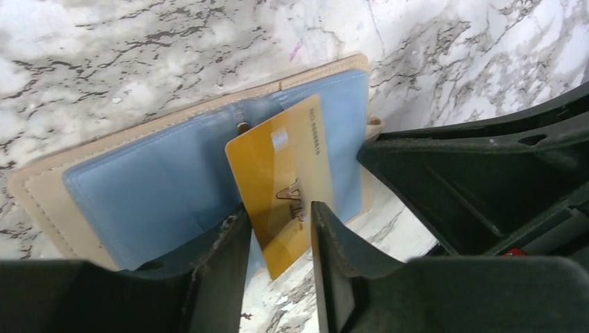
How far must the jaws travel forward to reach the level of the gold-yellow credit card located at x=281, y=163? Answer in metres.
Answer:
Still 0.012 m.
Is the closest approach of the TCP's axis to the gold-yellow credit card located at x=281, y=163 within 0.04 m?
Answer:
yes
